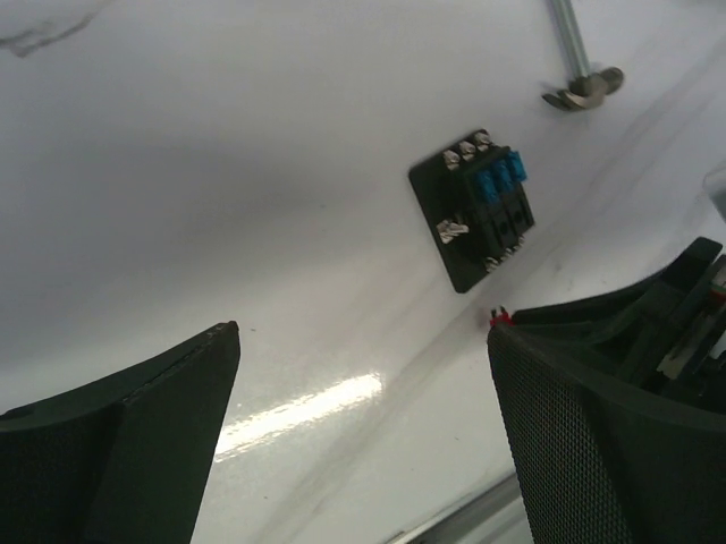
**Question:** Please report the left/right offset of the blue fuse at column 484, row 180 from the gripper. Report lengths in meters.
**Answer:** For the blue fuse at column 484, row 180: 0.076 meters to the right.

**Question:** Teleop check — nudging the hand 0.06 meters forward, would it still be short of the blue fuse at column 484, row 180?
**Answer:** yes

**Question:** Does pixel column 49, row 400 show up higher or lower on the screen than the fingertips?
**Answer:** Pixel column 49, row 400 is lower in the photo.

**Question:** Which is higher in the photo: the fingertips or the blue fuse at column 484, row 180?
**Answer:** In the photo, the blue fuse at column 484, row 180 appears higher than the fingertips.

